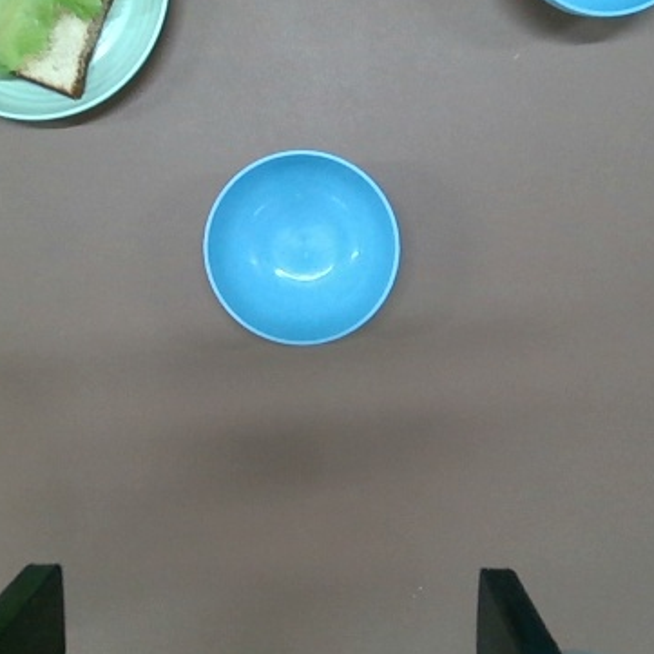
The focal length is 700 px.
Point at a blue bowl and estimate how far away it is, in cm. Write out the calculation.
Pixel: (299, 229)
Edges: (233, 317), (370, 179)
Span in the image = √((370 - 233)² + (317 - 179)²) = 194 px
True span ≈ 13.5 cm
Depth = focal length · true span / span in the image = 700 · 13.5 / 194 = 48.7 cm
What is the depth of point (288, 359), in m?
0.550
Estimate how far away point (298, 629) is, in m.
0.593
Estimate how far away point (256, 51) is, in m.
0.509
